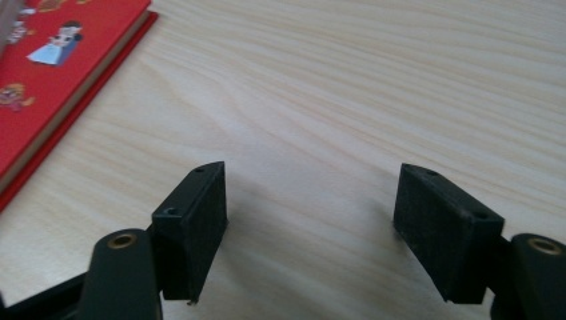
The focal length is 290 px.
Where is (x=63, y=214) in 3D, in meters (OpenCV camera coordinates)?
(-0.082, 0.020, 0.107)

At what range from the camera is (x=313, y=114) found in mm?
131

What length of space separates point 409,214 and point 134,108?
121 millimetres

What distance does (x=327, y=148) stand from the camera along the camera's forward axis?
12.2cm

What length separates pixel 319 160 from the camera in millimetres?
120

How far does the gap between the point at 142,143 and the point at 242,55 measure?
2.61 inches

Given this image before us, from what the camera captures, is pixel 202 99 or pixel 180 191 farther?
pixel 202 99

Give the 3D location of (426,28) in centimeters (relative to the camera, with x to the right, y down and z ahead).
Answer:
(8.0, -7.3, 16.1)

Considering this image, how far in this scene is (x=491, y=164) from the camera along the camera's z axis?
0.393ft

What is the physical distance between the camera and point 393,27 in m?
0.161

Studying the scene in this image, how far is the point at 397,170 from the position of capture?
11.8 centimetres

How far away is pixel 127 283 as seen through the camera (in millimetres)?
50

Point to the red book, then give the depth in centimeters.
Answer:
[46, 74], 12.6 centimeters

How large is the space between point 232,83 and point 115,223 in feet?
0.258

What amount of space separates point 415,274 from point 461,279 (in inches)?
1.42

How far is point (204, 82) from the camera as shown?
14.0 centimetres

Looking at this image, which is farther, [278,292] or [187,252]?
[278,292]

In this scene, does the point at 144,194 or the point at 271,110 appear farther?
the point at 271,110
